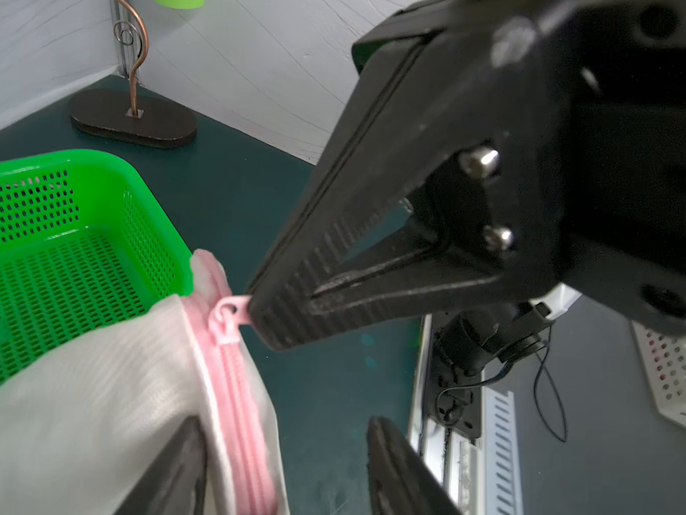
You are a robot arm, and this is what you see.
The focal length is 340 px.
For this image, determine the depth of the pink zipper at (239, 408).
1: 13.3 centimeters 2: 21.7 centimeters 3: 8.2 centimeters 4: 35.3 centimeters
3
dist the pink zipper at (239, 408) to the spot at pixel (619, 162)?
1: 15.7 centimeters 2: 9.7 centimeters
2
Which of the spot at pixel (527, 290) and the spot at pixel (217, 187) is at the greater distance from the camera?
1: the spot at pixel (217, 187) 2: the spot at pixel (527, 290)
1
